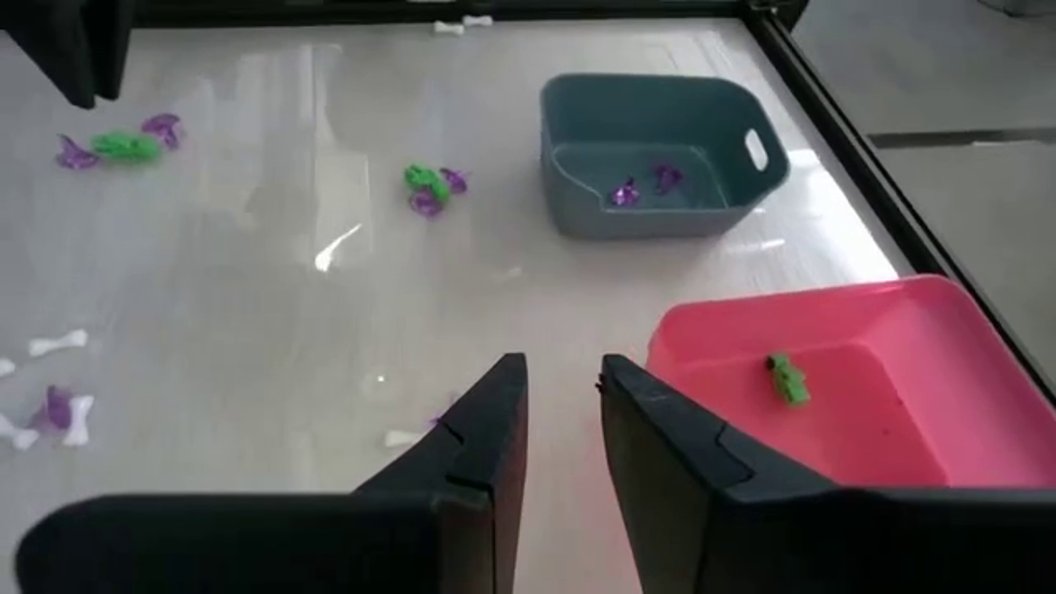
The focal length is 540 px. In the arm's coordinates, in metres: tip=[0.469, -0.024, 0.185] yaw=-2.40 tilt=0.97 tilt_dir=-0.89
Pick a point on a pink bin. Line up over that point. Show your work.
Pink bin: pixel (926, 414)
Where the gripper would land: (513, 547)
Error right in the picture ≈ 0.241 m
Error up in the picture ≈ 0.074 m
Picture right, in the arm's axes = (cos(yaw), sin(yaw)) = (cos(-2.40), sin(-2.40)) = (-0.737, -0.675)
Picture up, in the arm's axes = (-sin(yaw), cos(yaw)) = (0.675, -0.737)
Move = error right × picture right + error up × picture up = 0.241 × (-0.737, -0.675) + 0.074 × (0.675, -0.737) = (-0.128, -0.217) m
Target = tip + move = (0.469, -0.024) + (-0.128, -0.217) = (0.341, -0.241) m
Distance to move = √((-0.128)² + (-0.217)²) = 0.252 m
Lined up before moving (within 0.02 m)? 0.252 ≥ 0.02, so no
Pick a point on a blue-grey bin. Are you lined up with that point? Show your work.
Blue-grey bin: pixel (629, 122)
Where the gripper would land: (513, 547)
Error right in the picture ≈ 0.077 m
Error up in the picture ≈ 0.279 m
Picture right, in the arm's axes = (cos(yaw), sin(yaw)) = (cos(-2.40), sin(-2.40)) = (-0.737, -0.675)
Picture up, in the arm's axes = (-sin(yaw), cos(yaw)) = (0.675, -0.737)
Move = error right × picture right + error up × picture up = 0.077 × (-0.737, -0.675) + 0.279 × (0.675, -0.737) = (0.132, -0.258) m
Target = tip + move = (0.469, -0.024) + (0.132, -0.258) = (0.601, -0.282) m
Distance to move = √(0.132² + (-0.258)²) = 0.290 m
Lined up (within 0.02 m)? 0.290 ≥ 0.02, so no
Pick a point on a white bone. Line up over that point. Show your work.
White bone: pixel (42, 345)
Where the gripper would land: (513, 547)
Error right in the picture ≈ -0.252 m
Error up in the picture ≈ 0.089 m
Picture right, in the arm's axes = (cos(yaw), sin(yaw)) = (cos(-2.40), sin(-2.40)) = (-0.737, -0.675)
Picture up, in the arm's axes = (-sin(yaw), cos(yaw)) = (0.675, -0.737)
Move = error right × picture right + error up × picture up = -0.252 × (-0.737, -0.675) + 0.089 × (0.675, -0.737) = (0.246, 0.105) m
Target = tip + move = (0.469, -0.024) + (0.246, 0.105) = (0.715, 0.081) m
Distance to move = √(0.246² + 0.105²) = 0.267 m
Lined up before moving (within 0.02 m)? 0.267 ≥ 0.02, so no
